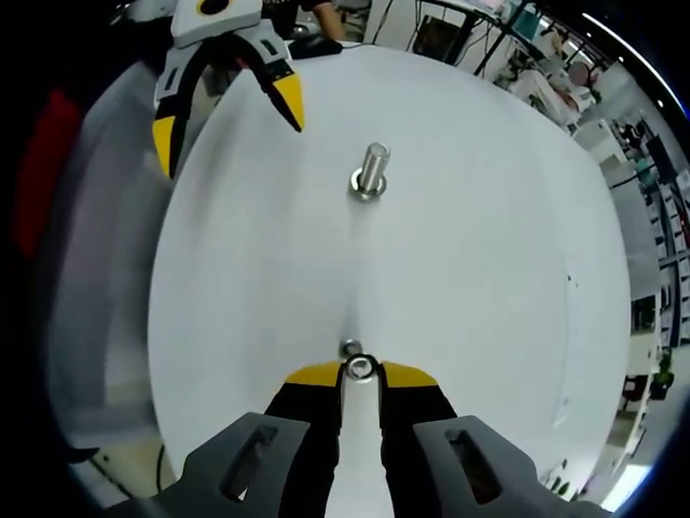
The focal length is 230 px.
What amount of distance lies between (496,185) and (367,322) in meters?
0.258

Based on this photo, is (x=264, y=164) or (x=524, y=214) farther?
(x=524, y=214)

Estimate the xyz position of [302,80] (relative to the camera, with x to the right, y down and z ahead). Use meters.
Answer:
(-0.079, -0.289, 0.268)

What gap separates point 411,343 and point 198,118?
0.406 metres

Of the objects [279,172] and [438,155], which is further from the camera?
[438,155]

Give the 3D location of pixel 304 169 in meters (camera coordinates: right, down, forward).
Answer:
(-0.052, -0.102, 0.230)

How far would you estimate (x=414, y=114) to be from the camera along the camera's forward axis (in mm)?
272

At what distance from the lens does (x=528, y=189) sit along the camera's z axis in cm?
27.6

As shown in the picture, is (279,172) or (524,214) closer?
(279,172)

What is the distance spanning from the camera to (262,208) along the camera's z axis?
0.215 meters

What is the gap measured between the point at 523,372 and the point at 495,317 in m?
0.099

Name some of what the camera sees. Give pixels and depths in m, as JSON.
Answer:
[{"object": "small washer", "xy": [358, 370], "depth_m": 0.122}]

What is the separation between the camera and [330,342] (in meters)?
0.196

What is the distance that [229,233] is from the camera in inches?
8.08

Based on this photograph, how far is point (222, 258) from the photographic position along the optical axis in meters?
0.199

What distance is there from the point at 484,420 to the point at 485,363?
79 mm

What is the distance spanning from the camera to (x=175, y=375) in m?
0.166

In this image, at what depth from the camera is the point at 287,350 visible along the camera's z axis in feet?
0.622
